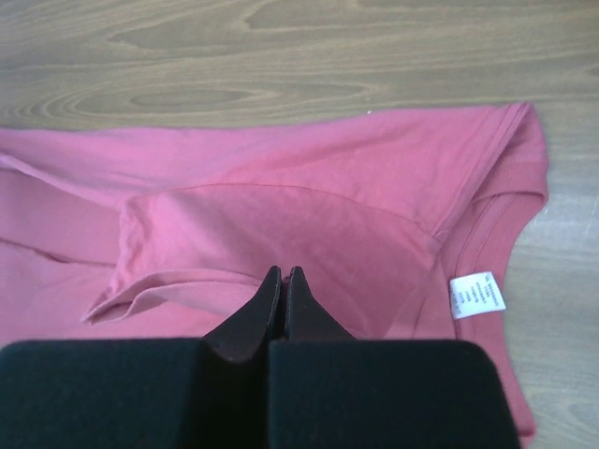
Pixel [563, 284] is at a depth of 228 mm.
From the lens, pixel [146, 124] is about 386 mm away.
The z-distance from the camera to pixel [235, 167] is 308 mm.
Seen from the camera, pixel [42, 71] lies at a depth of 469 mm.
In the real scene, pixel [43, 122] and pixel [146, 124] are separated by 184 mm, point to point.
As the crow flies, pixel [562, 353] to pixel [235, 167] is 266 mm.
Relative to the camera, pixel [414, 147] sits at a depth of 260 mm.
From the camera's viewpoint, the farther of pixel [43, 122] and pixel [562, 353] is pixel [43, 122].
